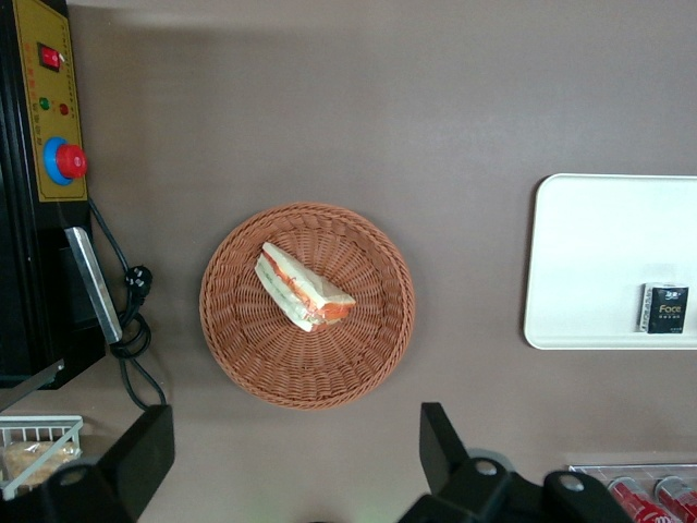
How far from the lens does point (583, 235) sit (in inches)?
24.66

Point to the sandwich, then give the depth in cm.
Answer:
[302,288], 51.9 cm

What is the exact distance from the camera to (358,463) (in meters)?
0.68

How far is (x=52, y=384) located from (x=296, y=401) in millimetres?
307

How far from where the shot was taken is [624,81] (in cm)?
59.3

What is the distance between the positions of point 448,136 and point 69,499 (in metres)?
0.59

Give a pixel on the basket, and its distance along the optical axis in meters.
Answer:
[328,372], 0.634 meters

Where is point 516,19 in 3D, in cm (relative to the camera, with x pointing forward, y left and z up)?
(57.5, -22.6, 34.0)

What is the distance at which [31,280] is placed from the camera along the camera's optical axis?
0.48 m

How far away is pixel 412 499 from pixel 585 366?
1.155 ft

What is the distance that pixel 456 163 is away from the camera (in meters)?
0.61

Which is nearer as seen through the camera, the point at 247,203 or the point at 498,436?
the point at 247,203

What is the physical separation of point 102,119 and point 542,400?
776 mm

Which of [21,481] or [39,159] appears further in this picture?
[21,481]

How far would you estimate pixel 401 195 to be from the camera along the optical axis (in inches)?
24.04

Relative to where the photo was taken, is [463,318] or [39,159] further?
[463,318]

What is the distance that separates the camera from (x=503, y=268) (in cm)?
63.4

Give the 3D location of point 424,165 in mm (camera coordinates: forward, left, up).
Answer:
(604, -104, 146)

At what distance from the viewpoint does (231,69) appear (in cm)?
57.5
